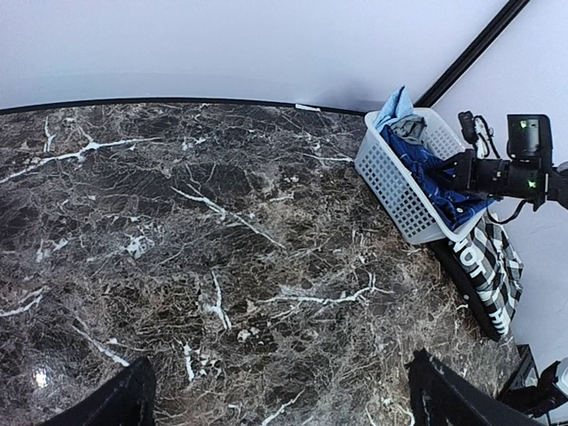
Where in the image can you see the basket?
column 395, row 191

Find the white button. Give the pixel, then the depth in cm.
I can't answer that: there isn't a white button in the photo.

